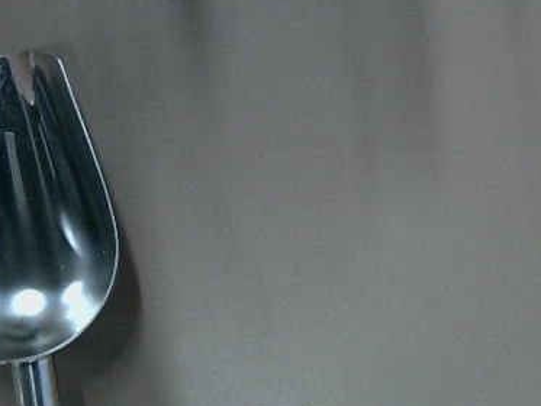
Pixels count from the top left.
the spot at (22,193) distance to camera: 12.3 inches
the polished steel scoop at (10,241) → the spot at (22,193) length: 0.9 inches
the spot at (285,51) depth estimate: 13.3 inches
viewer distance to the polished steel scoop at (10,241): 12.1 inches
